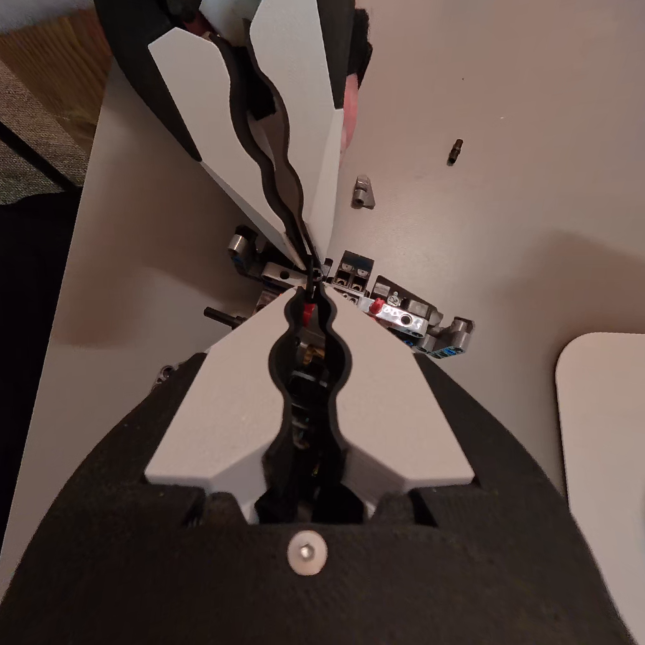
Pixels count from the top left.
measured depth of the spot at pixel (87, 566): 0.05 m
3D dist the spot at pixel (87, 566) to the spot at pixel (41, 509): 0.18 m
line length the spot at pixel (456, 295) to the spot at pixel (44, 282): 0.36 m
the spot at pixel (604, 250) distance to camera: 0.22 m
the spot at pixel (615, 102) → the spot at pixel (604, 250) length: 0.11 m
